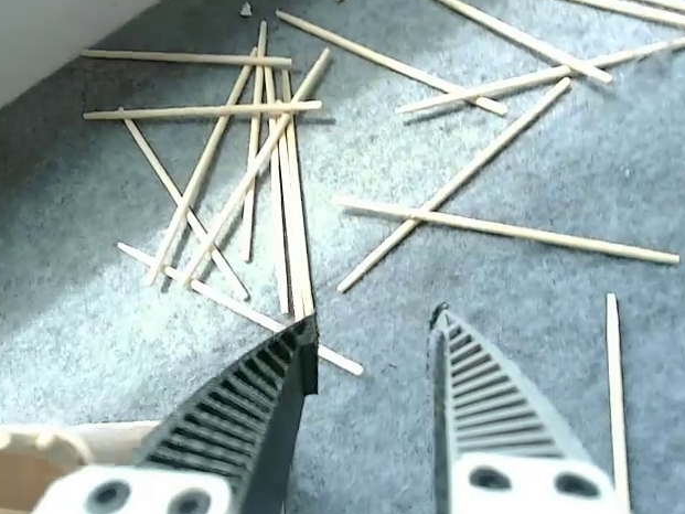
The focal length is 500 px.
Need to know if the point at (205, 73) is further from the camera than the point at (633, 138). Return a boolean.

True

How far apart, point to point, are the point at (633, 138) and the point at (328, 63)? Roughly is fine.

It's about 204 millimetres.

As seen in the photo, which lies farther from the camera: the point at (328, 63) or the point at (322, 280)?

The point at (328, 63) is deeper.

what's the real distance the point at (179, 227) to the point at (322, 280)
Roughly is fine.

That's roughly 109 millimetres.

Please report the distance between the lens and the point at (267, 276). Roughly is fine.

About 313 millimetres from the camera.

